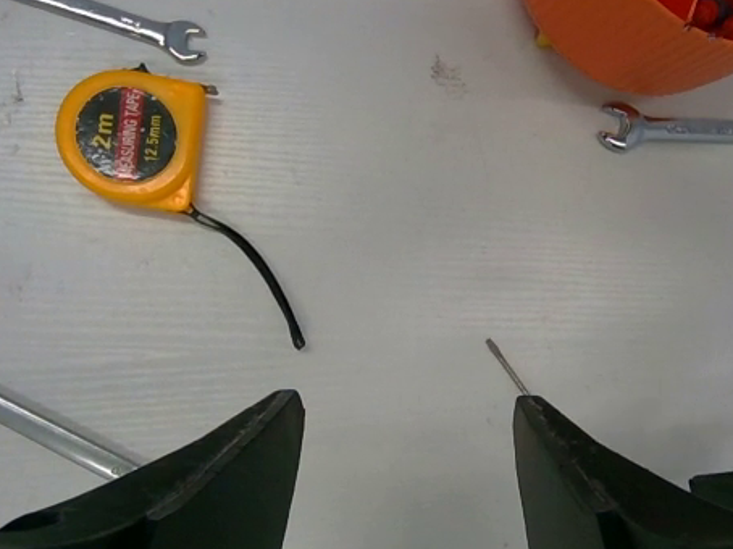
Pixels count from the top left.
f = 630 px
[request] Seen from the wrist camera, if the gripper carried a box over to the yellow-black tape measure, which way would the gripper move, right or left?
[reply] left
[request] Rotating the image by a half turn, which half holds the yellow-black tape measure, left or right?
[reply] right
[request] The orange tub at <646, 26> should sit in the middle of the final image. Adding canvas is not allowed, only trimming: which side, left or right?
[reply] left
